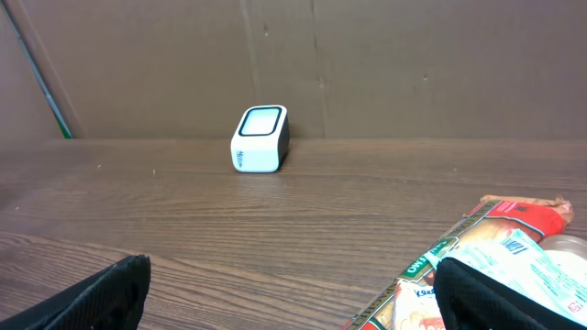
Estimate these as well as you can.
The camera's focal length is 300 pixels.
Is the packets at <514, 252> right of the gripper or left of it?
Hmm, right.

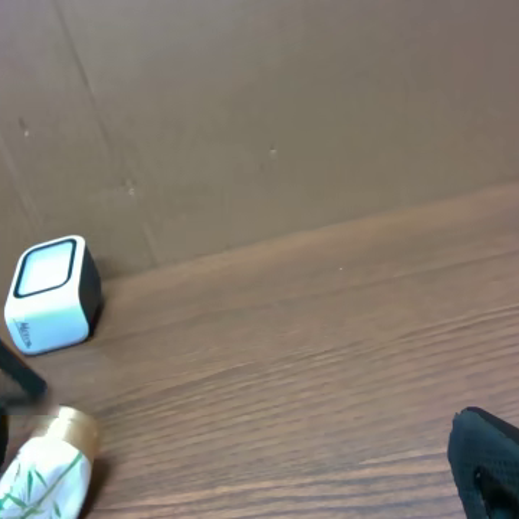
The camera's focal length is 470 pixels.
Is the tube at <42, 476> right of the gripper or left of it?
Hmm, left.

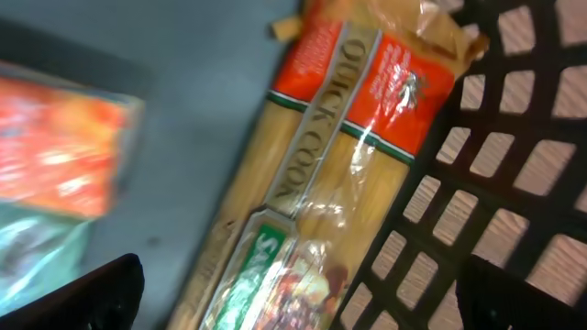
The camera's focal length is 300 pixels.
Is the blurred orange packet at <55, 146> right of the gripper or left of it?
Hmm, left.

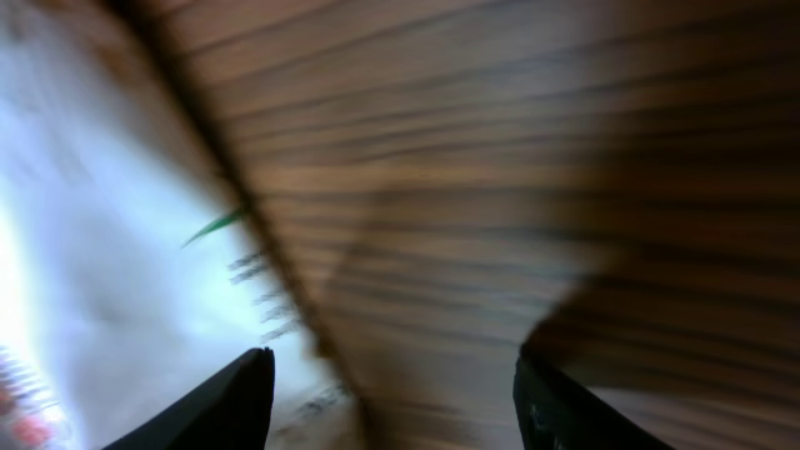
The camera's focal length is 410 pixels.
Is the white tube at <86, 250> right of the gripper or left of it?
Hmm, left.

